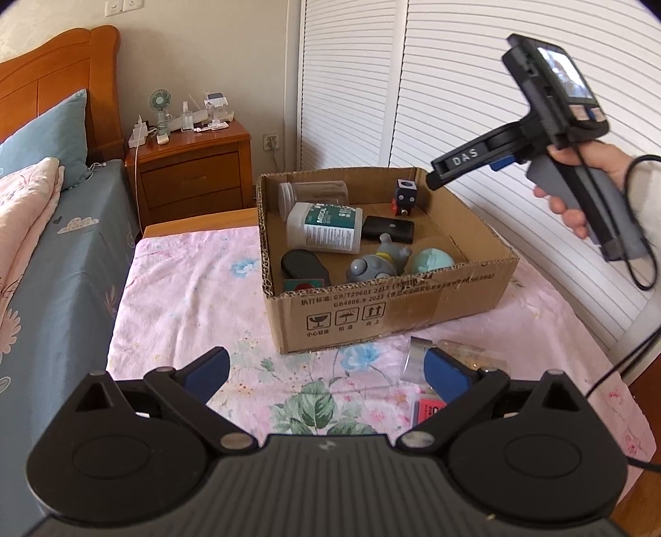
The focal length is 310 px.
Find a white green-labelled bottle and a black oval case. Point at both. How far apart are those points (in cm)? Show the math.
White green-labelled bottle: at (326, 229), depth ≈ 33.0 cm
Black oval case: at (302, 267), depth ≈ 32.2 cm
Offset in the image plane ≈ 4.8 cm
Depth offset = 33.0 - 32.2 = 0.8 cm
Straight-line distance = sqrt(offset in the image plane^2 + depth offset^2) = sqrt(4.8^2 + 0.8^2) = 4.9 cm
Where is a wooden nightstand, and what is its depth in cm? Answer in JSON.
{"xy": [194, 174], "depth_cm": 101.0}
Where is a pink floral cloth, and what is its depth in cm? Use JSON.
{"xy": [186, 298], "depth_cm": 32.0}
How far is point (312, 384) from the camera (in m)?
0.25
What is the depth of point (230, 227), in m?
0.43
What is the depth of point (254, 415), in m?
0.23
